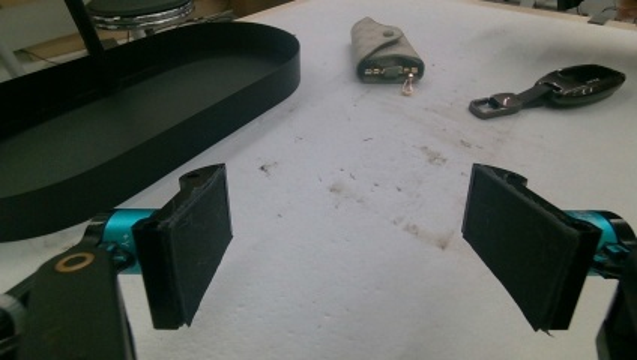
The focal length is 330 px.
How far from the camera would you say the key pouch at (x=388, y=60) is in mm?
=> 294
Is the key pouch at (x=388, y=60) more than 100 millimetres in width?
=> no
